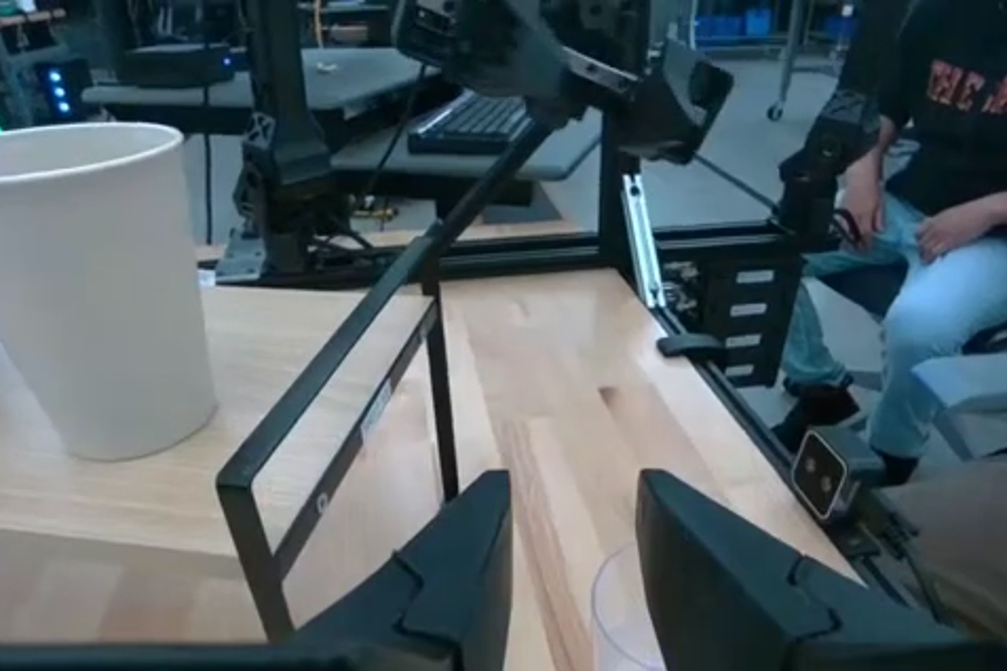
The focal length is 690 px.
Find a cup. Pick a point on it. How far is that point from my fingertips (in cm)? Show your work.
Where the fingertips would meet: at (577, 506), depth ≈ 11.0 cm
Cup: at (51, 203), depth ≈ 19.4 cm
Forward = object depth - fingertip depth = 19.4 - 11.0 = 8.4 cm
Right of the fingertips ≈ -14.3 cm
Down from the fingertips ≈ -7.2 cm
Straight-line distance = sqrt(forward^2 + right^2 + down^2) = sqrt(8.4^2 + (-14.3)^2 + (-7.2)^2) = 18.1 cm
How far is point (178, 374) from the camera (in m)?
0.251
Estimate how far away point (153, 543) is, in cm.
21.6
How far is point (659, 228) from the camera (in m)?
0.886
